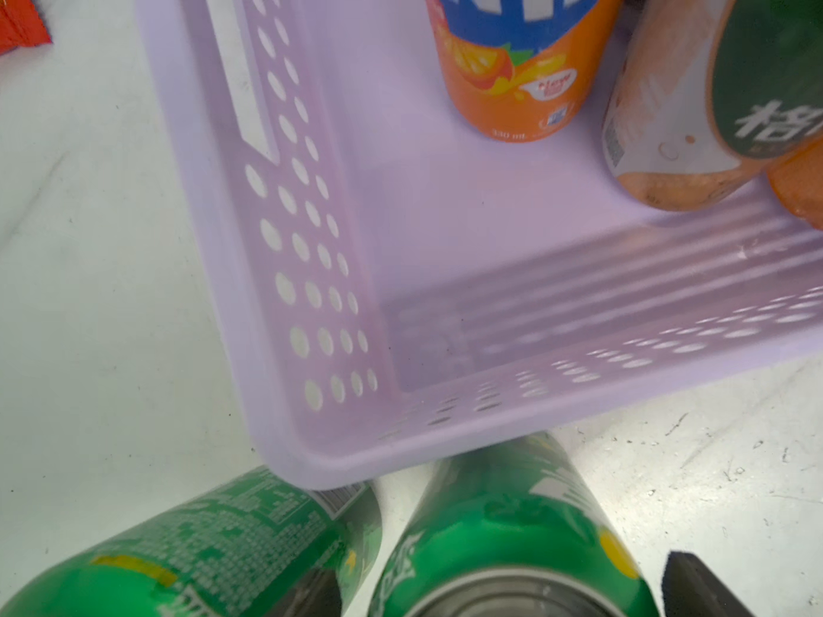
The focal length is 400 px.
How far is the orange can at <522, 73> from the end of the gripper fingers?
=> about 135 mm
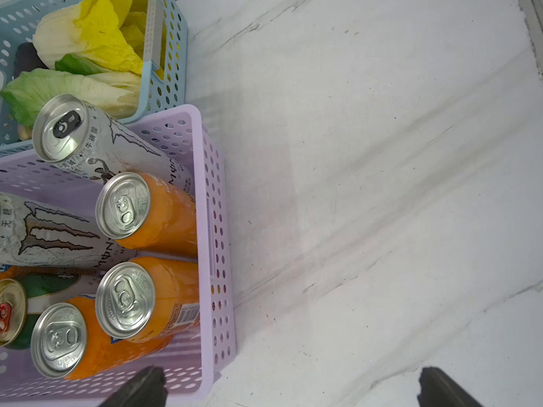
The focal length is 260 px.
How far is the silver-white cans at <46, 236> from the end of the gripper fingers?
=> about 265 mm
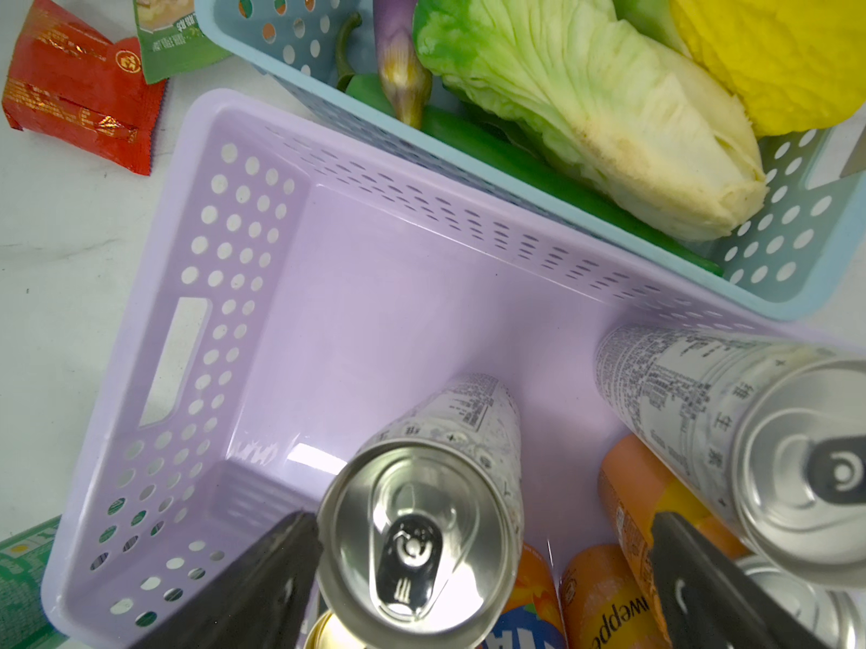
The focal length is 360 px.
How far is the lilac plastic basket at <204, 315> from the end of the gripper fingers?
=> about 198 mm
